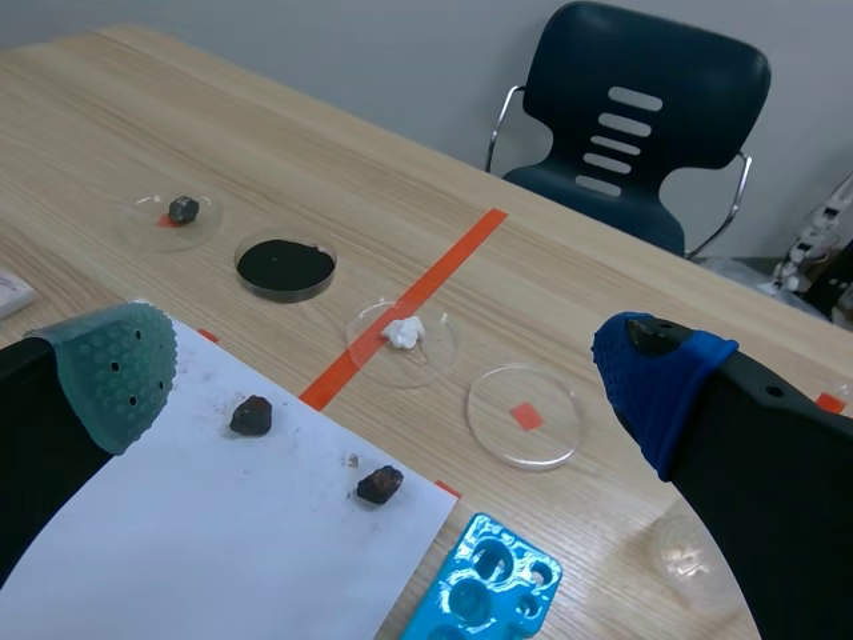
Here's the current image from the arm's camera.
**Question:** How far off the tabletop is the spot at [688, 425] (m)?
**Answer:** 0.256 m

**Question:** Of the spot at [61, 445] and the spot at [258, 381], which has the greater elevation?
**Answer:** the spot at [61, 445]

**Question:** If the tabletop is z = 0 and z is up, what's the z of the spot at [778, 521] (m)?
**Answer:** 0.263 m

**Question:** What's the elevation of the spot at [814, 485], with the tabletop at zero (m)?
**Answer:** 0.272 m

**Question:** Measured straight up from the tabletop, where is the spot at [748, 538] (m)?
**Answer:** 0.255 m

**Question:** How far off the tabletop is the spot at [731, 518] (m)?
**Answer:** 0.254 m

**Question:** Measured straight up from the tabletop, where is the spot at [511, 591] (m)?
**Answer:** 0.073 m

